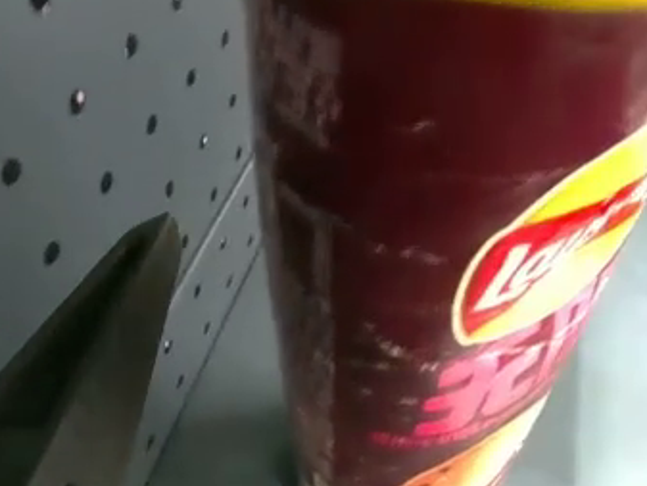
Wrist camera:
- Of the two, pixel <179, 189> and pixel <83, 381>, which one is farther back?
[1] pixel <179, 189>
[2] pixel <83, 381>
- 1
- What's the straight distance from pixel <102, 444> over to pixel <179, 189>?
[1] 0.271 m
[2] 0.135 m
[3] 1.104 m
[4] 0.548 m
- 2
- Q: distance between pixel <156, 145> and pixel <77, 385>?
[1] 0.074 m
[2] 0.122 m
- 2
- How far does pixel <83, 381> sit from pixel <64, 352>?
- 0.008 m
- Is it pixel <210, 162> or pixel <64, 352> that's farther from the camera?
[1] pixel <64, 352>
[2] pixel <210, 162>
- 2
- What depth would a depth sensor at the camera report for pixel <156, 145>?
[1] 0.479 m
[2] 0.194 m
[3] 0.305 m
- 2
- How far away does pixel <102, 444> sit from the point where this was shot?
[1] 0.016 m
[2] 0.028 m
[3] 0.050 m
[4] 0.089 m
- 4
